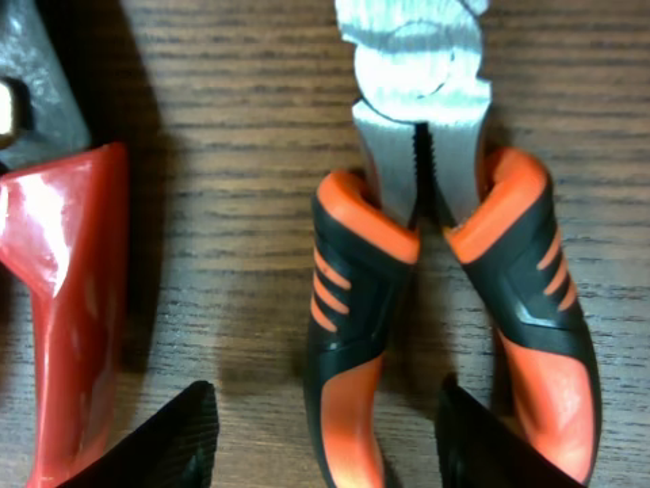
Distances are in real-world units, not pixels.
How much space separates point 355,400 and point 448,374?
27 millimetres

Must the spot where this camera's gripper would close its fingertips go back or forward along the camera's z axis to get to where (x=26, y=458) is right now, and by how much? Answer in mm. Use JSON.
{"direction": "forward", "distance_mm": 22}

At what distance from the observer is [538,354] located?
0.07m

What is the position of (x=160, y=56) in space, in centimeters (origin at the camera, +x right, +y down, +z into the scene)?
(-2.7, -3.1, 7.1)

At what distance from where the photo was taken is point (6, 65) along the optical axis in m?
0.06

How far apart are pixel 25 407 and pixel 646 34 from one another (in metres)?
0.15

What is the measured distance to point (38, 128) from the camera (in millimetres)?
66

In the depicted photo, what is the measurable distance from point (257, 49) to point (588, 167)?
0.06m

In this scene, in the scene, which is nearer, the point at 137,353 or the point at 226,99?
the point at 226,99

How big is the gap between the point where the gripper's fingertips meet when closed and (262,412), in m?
0.02

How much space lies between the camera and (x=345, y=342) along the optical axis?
0.236 feet

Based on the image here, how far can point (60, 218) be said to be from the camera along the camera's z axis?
0.07 metres

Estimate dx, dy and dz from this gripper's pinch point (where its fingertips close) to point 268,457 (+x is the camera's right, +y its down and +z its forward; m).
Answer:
(-0.014, 0.019, 0.014)

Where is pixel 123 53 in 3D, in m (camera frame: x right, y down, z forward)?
(-0.033, -0.031, 0.071)

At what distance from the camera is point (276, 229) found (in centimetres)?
8.3

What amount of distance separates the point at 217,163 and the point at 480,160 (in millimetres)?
44

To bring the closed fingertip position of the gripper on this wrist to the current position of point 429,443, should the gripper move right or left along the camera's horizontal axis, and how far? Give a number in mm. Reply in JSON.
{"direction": "right", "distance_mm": 25}

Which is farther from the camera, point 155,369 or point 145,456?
point 155,369

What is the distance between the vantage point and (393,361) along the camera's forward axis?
0.09m

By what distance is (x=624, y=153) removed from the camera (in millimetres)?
72

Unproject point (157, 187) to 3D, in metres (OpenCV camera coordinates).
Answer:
(-0.031, -0.010, 0.081)

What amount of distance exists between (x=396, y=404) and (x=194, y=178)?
6.5 cm

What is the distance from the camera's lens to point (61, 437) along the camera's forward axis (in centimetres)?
8.5

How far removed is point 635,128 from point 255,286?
7.2cm

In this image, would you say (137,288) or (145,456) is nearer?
(145,456)
